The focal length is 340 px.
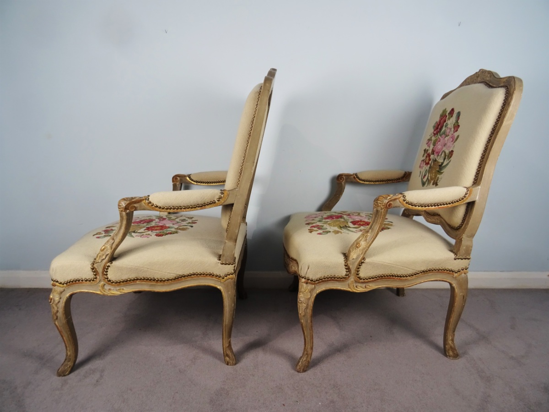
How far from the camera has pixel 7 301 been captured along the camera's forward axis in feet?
5.70

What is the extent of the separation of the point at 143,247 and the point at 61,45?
3.90 feet

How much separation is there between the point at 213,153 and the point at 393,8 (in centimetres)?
114

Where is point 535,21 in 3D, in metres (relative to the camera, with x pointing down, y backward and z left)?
(-0.92, -1.69, -1.30)

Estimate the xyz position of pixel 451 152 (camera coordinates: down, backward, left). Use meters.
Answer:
(-0.20, -1.29, -0.67)

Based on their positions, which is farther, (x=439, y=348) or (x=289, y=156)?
(x=289, y=156)

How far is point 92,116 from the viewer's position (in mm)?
1713

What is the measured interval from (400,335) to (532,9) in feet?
5.64

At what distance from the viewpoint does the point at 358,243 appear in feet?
3.71

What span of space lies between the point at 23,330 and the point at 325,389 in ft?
4.31

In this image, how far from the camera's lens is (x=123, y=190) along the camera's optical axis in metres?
1.80

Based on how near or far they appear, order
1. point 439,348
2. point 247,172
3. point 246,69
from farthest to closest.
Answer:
point 246,69 → point 439,348 → point 247,172

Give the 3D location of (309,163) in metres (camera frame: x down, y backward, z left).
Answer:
(-0.23, -1.79, -0.18)

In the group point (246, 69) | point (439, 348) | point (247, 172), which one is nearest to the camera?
point (247, 172)

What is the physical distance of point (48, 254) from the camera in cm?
188

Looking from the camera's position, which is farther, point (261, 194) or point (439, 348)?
point (261, 194)

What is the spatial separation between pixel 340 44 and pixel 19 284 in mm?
2150

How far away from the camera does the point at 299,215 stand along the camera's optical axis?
1.61 m

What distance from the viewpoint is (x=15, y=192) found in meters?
1.79

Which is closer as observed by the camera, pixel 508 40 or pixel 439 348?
pixel 439 348

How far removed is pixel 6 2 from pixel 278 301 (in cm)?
196

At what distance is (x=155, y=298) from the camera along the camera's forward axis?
5.87 ft

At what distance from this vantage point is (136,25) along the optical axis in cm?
163
